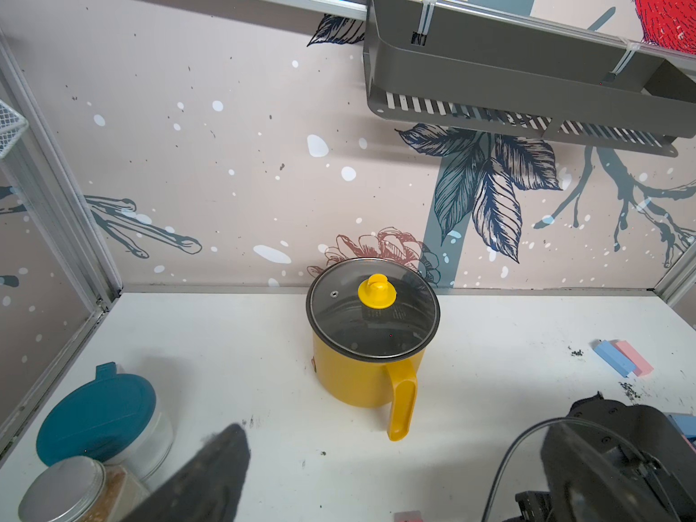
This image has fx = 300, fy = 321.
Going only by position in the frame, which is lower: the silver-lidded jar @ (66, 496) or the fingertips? the silver-lidded jar @ (66, 496)
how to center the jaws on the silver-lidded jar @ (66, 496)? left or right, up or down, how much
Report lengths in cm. left: 23.3; down: 14.7
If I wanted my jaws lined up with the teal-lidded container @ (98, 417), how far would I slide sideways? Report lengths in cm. left: 27.5
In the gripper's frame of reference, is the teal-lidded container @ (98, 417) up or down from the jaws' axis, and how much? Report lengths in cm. down: 15.9
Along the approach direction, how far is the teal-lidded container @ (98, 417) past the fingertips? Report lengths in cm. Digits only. 13.0
